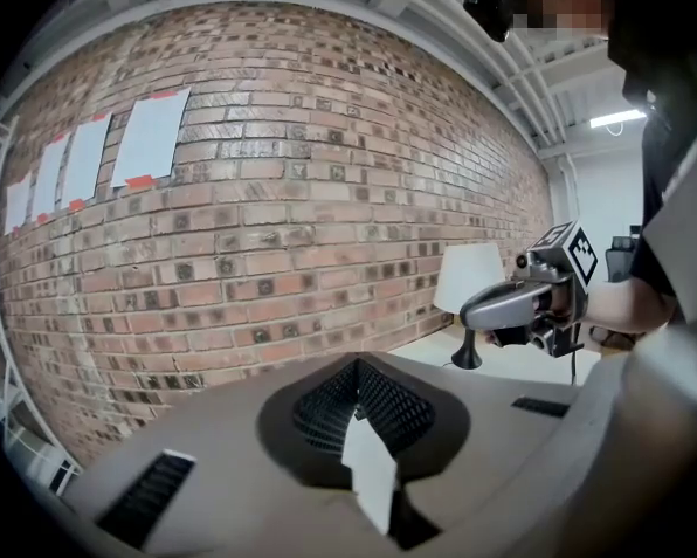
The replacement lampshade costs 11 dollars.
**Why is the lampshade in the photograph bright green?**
The lampshade is not green; it is white.

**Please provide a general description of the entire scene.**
The photograph is a wide-angle view of an indoor workspace beside a brick wall on which sheets of paper are taped. A black gripper reaches over a surface in the foreground, and a lamp stands farther back. On the right, a person in dark clothing holds a device bearing a black-and-white square marker.

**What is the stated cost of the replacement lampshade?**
The replacement lampshade costs 11 dollars.

**If you stretched a string from point x=441, y=197 straight to the lamp at x=468, y=281, how long would it be (cm)?**
The lamp at x=468, y=281 lies at a distance from point x=441, y=197 of about 41.3cm.

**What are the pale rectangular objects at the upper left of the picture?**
Sheets of paper.

**Which is farther away in this picture, point x=290, y=341 or the lamp at x=468, y=281?**
Of point x=290, y=341 and the lamp at x=468, y=281, the more remote from the camera is point x=290, y=341.

**Tell me the distance from the camera to point x=441, y=197. Use cm.**
Point x=441, y=197 sits 61.3cm from the camera.

